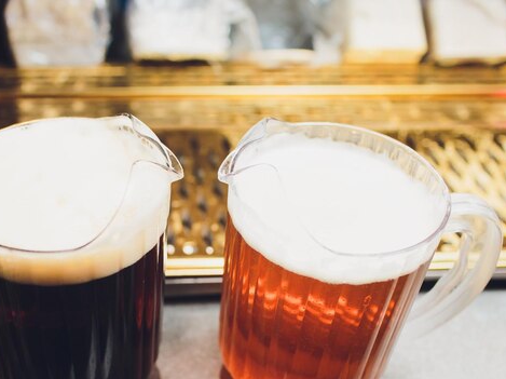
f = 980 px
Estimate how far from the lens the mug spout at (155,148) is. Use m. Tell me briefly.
Estimated at 0.635 metres.
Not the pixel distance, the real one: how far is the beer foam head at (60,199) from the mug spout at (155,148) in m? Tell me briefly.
It's about 0.070 metres.
